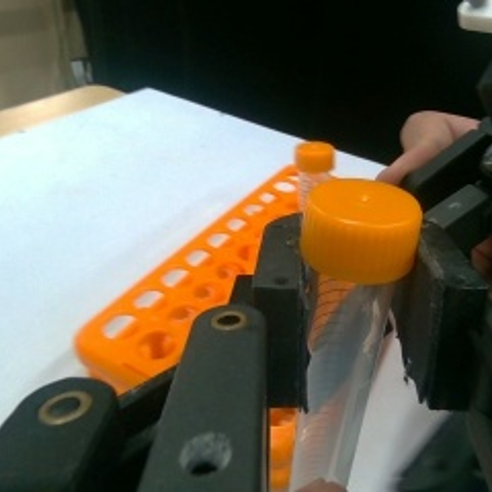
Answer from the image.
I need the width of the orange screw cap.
2.3cm
